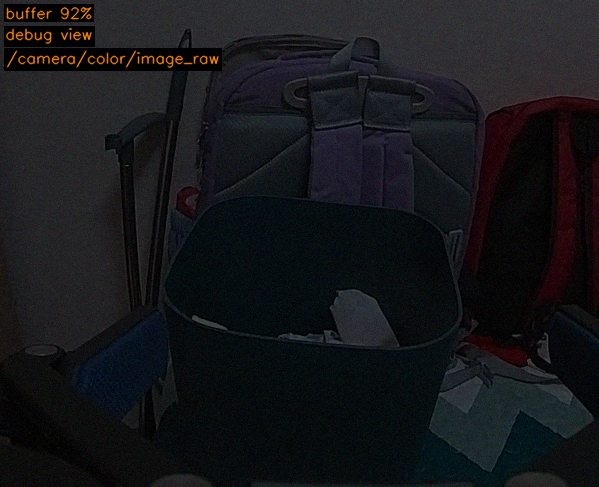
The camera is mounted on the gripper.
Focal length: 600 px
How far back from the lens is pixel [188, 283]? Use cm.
roughly 51.3 centimeters

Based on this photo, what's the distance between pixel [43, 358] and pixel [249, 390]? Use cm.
roughly 33.3 centimeters

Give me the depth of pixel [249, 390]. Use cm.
roughly 42.3 centimeters

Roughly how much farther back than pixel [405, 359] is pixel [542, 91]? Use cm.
roughly 39.7 centimeters

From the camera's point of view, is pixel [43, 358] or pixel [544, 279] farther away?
pixel [544, 279]

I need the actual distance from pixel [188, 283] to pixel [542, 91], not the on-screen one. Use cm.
roughly 58.0 centimeters

